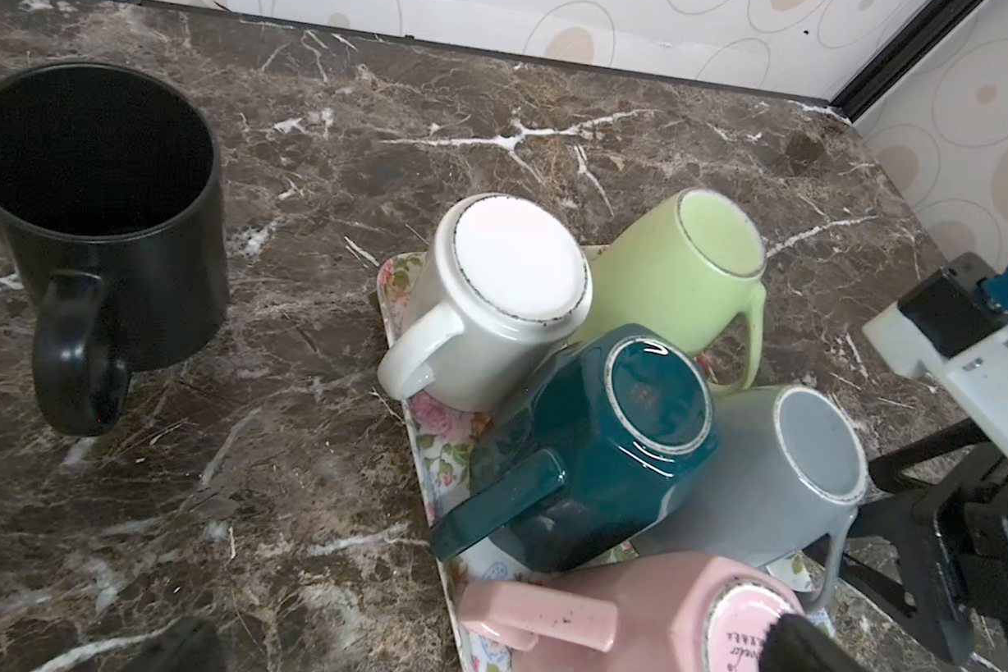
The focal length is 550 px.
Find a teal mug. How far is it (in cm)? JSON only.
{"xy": [602, 434], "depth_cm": 20.0}
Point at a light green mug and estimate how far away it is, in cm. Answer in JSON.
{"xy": [678, 277], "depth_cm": 28.3}
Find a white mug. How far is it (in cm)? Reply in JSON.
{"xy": [776, 492], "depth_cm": 23.9}
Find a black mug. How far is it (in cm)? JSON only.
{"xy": [87, 150], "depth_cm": 23.6}
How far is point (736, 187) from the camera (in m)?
0.51
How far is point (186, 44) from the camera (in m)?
0.36
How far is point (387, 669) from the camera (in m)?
0.24
